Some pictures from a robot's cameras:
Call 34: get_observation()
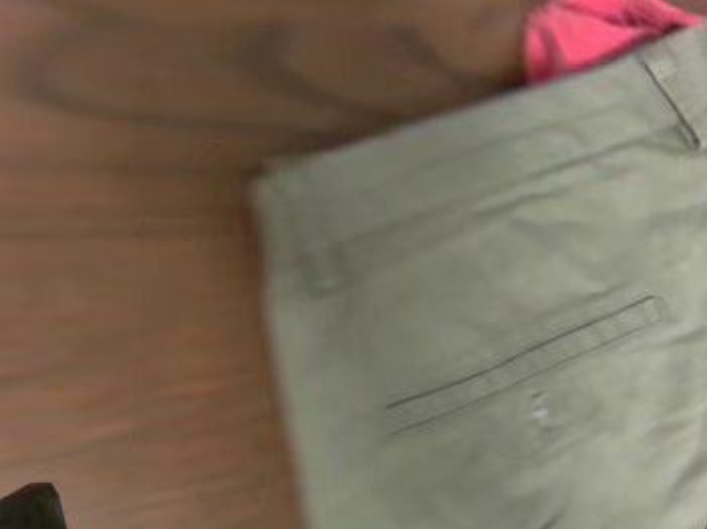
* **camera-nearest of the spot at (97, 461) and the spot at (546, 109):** The spot at (97, 461).
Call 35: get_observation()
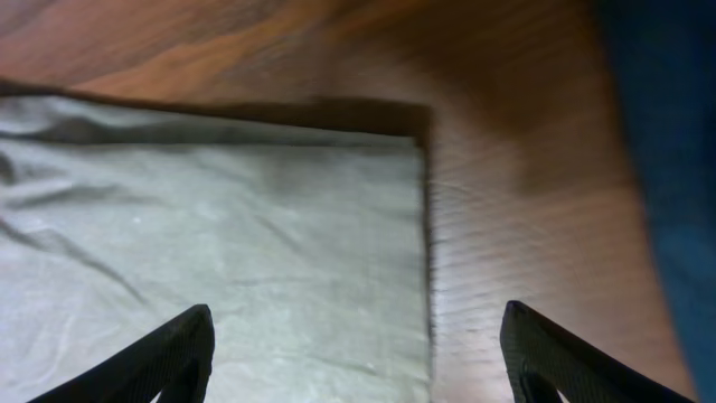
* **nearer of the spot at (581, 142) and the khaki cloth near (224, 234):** The spot at (581, 142).
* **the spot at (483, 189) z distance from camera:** 12.4 centimeters.
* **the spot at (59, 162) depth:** 15.7 centimeters.
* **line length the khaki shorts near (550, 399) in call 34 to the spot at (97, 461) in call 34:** 18.7 centimeters.
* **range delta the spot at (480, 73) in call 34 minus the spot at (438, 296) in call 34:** 5.1 centimeters.
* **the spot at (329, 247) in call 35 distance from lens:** 14.6 centimeters.
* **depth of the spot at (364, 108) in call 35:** 12.2 centimeters.
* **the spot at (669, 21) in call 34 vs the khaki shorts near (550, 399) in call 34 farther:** The spot at (669, 21) in call 34.
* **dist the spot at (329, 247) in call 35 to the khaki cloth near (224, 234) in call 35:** 4.6 centimeters.
